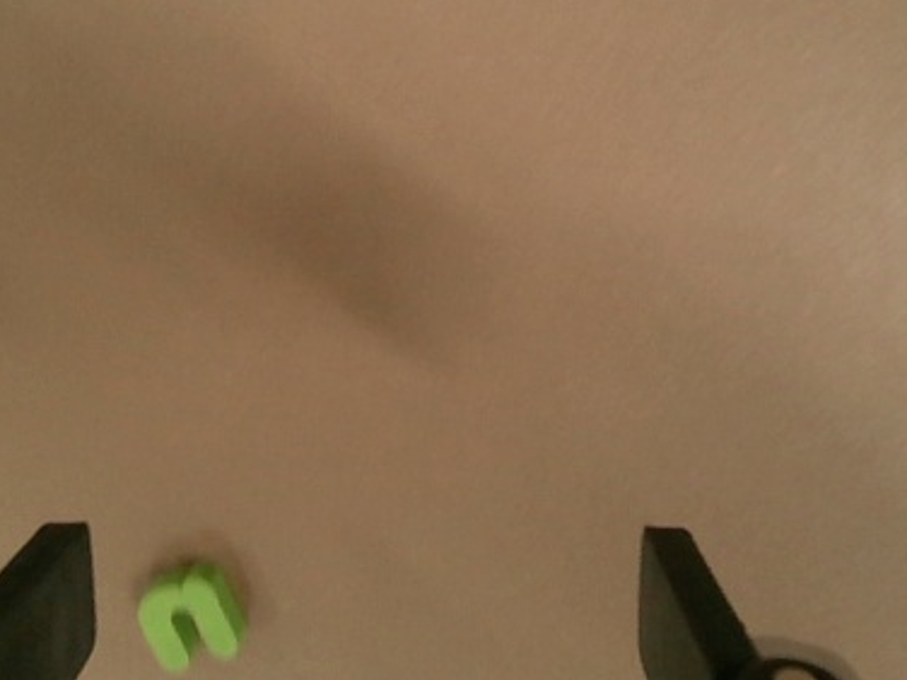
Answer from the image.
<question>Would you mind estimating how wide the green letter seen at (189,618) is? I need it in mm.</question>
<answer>roughly 25 millimetres</answer>
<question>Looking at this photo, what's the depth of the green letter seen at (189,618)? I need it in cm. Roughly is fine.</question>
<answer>Maybe 24 centimetres.</answer>
